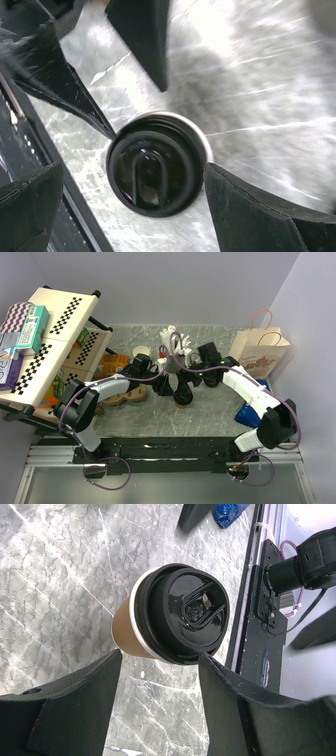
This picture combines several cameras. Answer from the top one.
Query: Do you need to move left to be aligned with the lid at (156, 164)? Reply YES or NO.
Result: NO
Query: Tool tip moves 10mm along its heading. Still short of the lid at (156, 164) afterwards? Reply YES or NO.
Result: YES
